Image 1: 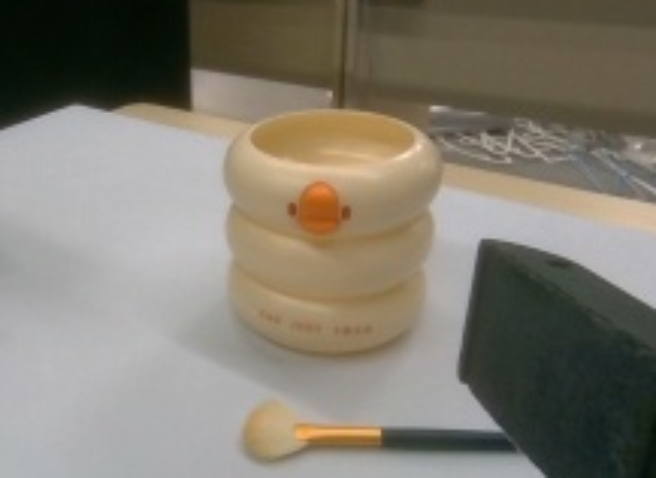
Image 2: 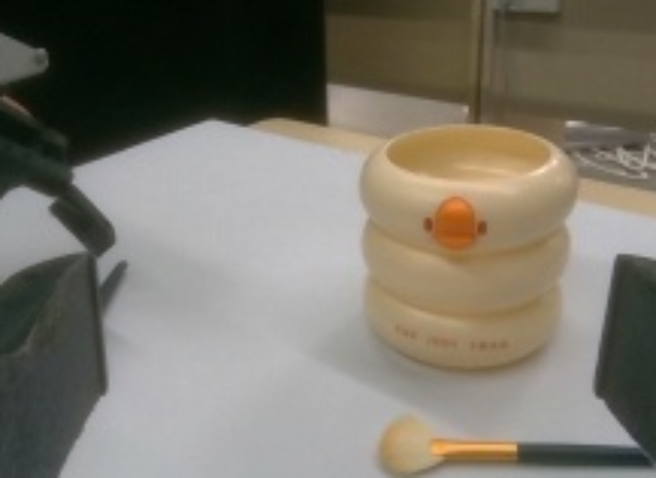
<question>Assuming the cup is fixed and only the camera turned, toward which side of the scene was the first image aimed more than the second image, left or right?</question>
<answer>right</answer>
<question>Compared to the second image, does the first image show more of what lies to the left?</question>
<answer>no</answer>
